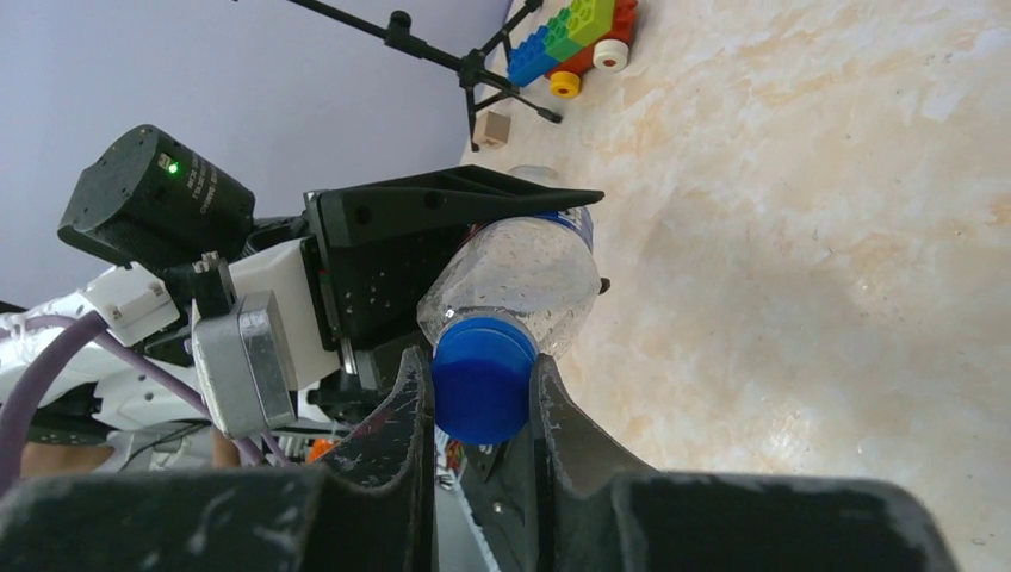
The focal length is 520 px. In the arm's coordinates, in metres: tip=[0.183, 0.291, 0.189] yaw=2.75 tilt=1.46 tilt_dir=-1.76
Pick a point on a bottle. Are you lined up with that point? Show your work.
Bottle: at (507, 303)
Where the gripper would land if lowered vertically: (833, 428)
Offset right in the image ≈ -0.009 m
Offset up in the image ≈ 0.023 m
Image right, in the arm's axes = (cos(yaw), sin(yaw)) = (cos(2.75), sin(2.75)) = (-0.924, 0.382)
Image up, in the arm's axes = (-sin(yaw), cos(yaw)) = (-0.382, -0.924)
Move = offset right · image right + offset up · image up = -0.009 · (-0.924, 0.382) + 0.023 · (-0.382, -0.924) = (0.000, -0.025) m
New position = tip + move = (0.183, 0.291) + (0.000, -0.025) = (0.183, 0.266) m
Distance to move = √(0.000² + (-0.025)²) = 0.025 m
Lined up (within 0.02 m)? 0.025 ≥ 0.02, so no
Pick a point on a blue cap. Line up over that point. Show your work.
Blue cap: at (485, 352)
Where the gripper would land if lowered vertically: (833, 428)
Offset right in the image ≈ 0.014 m, ignoring height (the point only appears left of the landing spot because of the viewpoint)
Offset up in the image ≈ -0.004 m
Image right, in the arm's axes = (cos(yaw), sin(yaw)) = (cos(2.75), sin(2.75)) = (-0.924, 0.382)
Image up, in the arm's axes = (-sin(yaw), cos(yaw)) = (-0.382, -0.924)
Move = offset right · image right + offset up · image up = 0.014 · (-0.924, 0.382) + (-0.004) · (-0.382, -0.924) = (-0.011, 0.009) m
New position = tip + move = (0.183, 0.291) + (-0.011, 0.009) = (0.172, 0.300) m
Distance to move = √((-0.011)² + 0.009²) = 0.014 m
Lined up to begin with (within 0.02 m)? 0.014 < 0.02, so yes
